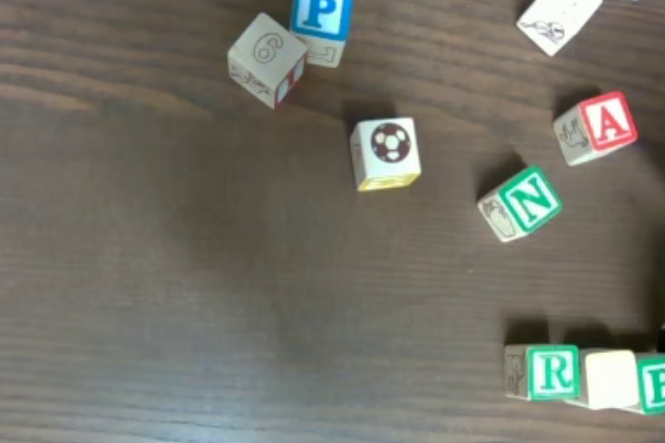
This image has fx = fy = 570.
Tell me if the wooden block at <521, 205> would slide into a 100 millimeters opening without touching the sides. Yep
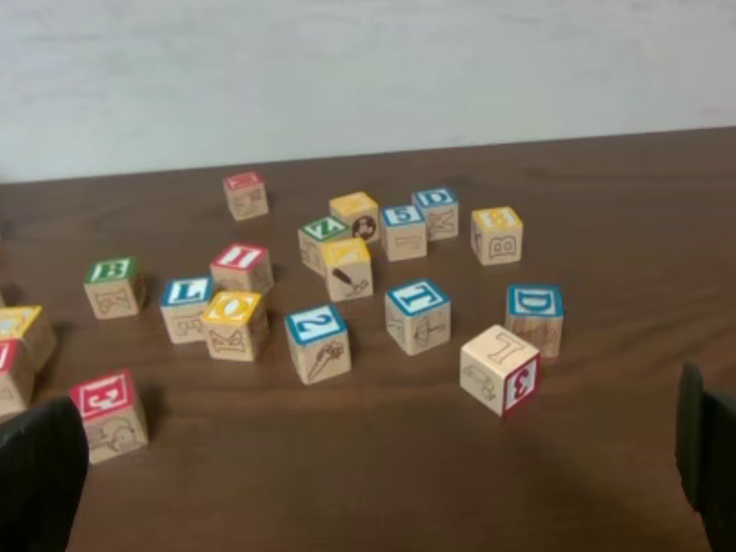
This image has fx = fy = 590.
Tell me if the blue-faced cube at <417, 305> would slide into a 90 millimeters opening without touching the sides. Yep
